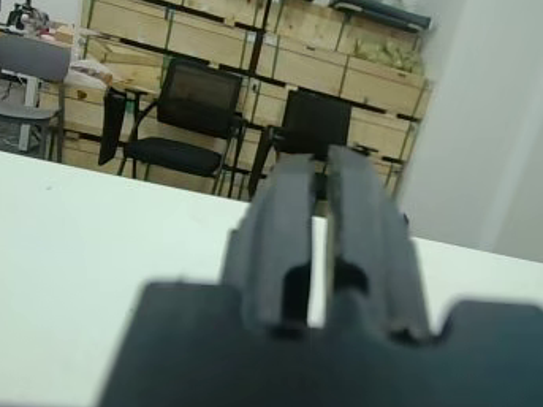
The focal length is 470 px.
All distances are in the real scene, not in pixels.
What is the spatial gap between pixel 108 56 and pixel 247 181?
1.078m

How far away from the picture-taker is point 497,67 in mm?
2420

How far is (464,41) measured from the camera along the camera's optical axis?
239.7 centimetres

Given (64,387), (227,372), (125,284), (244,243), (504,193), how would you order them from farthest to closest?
(504,193)
(125,284)
(64,387)
(244,243)
(227,372)

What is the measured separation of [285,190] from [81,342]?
0.248 metres

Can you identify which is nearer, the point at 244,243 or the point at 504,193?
the point at 244,243

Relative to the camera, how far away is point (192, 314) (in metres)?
0.061

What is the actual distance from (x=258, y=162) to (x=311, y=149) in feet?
1.055

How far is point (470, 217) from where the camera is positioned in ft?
8.619

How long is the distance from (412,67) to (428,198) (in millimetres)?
780

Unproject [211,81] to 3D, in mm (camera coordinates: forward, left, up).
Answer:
(2607, 327, 670)

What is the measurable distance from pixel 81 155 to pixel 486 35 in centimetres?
241.8

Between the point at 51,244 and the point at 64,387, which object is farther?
the point at 51,244

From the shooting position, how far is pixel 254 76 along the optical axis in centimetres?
285.3

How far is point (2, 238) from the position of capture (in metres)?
0.408

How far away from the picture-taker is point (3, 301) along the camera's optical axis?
0.322 metres

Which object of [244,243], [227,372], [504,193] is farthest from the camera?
[504,193]

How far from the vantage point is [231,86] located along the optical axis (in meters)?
2.614

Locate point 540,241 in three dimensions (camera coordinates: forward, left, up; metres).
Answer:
(2.536, -1.537, -0.218)

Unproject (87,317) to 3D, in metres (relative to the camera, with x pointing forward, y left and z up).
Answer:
(0.324, 0.122, -0.076)

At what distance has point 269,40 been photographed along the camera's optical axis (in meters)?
2.808

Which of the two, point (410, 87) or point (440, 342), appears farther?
point (410, 87)

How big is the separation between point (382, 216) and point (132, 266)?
353mm
